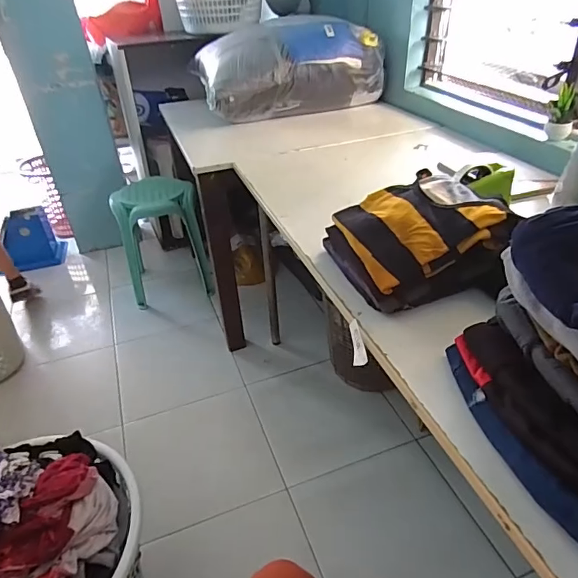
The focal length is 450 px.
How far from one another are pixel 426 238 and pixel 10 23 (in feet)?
5.822

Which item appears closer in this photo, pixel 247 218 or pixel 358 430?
pixel 358 430

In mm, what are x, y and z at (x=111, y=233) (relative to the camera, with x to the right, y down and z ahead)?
(-872, -271, 2241)

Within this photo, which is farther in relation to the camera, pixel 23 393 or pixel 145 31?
pixel 145 31

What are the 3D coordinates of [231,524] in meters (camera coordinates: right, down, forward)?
(-0.146, 0.601, 1.155)

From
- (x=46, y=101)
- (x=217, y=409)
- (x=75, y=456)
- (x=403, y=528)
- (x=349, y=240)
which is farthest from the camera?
(x=46, y=101)

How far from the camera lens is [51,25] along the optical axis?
171.1 centimetres

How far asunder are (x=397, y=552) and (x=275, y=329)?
2.657 feet

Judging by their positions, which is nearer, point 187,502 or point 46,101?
point 187,502

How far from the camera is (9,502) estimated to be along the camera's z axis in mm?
729

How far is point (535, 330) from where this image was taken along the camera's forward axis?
0.504 meters

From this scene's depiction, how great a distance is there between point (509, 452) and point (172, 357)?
5.057 ft

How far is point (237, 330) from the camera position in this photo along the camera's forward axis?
1.603 meters

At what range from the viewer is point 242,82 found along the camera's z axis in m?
1.415

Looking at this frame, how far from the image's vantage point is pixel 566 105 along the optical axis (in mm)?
1034

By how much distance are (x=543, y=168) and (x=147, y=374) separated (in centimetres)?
148.1

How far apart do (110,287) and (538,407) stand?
1845mm

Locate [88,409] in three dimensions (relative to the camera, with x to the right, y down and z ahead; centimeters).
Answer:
(-72.9, 43.8, 164.8)

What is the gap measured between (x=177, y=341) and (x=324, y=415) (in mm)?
783

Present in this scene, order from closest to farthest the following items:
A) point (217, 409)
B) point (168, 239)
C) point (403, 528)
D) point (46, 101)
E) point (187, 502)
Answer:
point (403, 528)
point (187, 502)
point (217, 409)
point (46, 101)
point (168, 239)

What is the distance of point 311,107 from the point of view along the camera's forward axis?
60.95 inches

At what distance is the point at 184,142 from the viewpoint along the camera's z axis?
1.676 m

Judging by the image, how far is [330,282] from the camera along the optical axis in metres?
0.790
